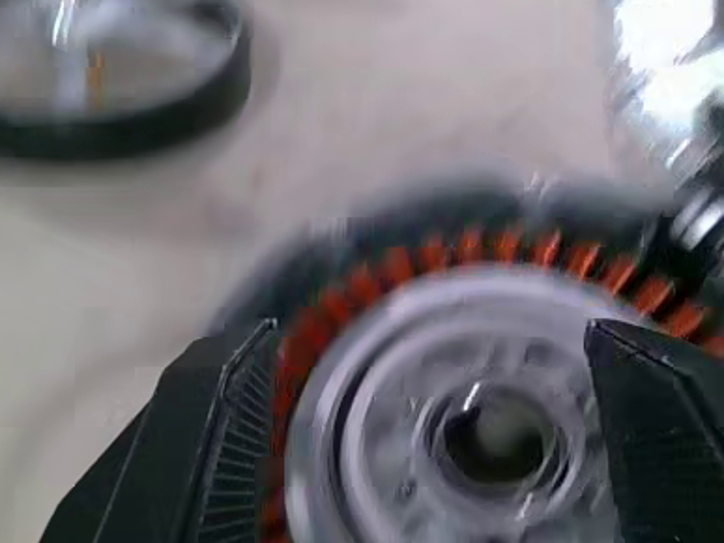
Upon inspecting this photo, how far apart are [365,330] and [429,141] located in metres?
0.06

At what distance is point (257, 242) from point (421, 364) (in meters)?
0.06

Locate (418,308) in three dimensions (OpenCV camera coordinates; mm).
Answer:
(9, 6, 119)

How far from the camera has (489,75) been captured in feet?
0.57

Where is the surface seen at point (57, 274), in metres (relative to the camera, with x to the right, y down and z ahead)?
(-0.065, 0.001, 0.159)

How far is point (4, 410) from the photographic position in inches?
5.56

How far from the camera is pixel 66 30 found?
16.4cm

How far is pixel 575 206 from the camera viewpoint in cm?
12.6

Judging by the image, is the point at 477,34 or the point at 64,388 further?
the point at 477,34

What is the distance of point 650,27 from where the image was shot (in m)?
0.12

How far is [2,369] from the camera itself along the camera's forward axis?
146mm

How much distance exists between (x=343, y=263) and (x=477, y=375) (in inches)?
1.26

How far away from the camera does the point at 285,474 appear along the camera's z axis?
0.347 ft

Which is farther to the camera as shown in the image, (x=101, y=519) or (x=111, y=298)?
(x=111, y=298)

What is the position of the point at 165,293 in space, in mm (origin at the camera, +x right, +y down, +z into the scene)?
(-41, 4, 153)

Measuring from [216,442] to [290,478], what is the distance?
0.03m

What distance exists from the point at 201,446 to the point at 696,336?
77mm

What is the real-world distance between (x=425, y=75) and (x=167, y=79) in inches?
2.44

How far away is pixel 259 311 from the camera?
126mm

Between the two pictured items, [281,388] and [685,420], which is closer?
[685,420]

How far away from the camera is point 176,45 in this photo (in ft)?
0.60

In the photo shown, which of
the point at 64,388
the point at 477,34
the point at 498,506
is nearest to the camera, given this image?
the point at 498,506

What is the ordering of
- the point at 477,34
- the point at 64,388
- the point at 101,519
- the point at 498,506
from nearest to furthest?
the point at 101,519, the point at 498,506, the point at 64,388, the point at 477,34
